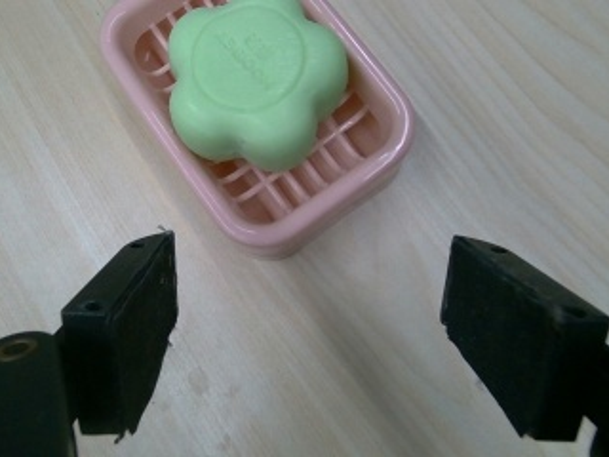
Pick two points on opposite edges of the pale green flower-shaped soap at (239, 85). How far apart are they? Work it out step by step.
Physical size ≈ 5.8 cm
Edges: (177, 85), (345, 85)
Size in pixels = 345 - 177 = 168 px
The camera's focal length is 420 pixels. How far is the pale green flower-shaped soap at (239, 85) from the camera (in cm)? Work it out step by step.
Depth = focal length * physical size / size in pixels = 420 * 5.8 / 168 = 14.5 cm
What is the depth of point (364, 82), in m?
0.16
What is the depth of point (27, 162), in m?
0.20
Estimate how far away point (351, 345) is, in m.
0.17
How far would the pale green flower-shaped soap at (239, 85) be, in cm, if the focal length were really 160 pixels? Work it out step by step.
Depth = focal length * physical size / size in pixels = 160 * 5.8 / 168 = 5.5 cm
